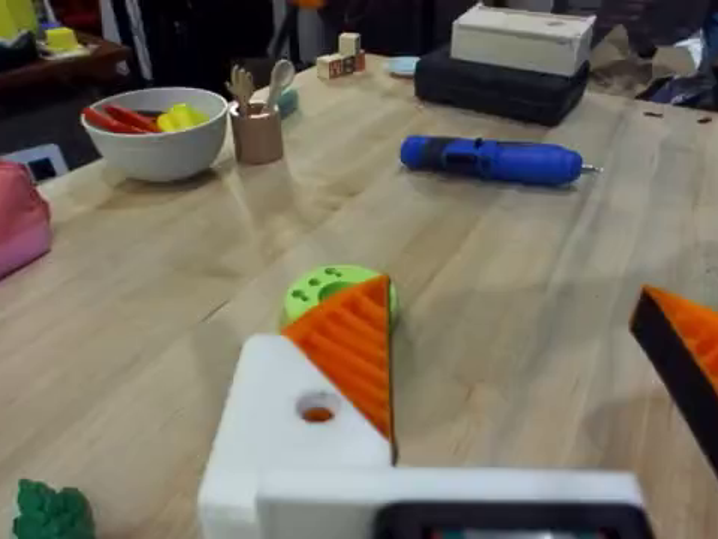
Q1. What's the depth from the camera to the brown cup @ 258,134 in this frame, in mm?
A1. 646 mm.

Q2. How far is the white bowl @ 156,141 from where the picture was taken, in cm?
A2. 56.0 cm.

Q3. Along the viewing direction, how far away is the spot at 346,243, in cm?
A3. 52.4 cm.

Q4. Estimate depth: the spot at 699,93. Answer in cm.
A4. 115.6 cm.

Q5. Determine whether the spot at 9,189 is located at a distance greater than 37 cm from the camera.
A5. Yes.

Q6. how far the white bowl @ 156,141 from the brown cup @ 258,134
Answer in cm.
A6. 12.5 cm.

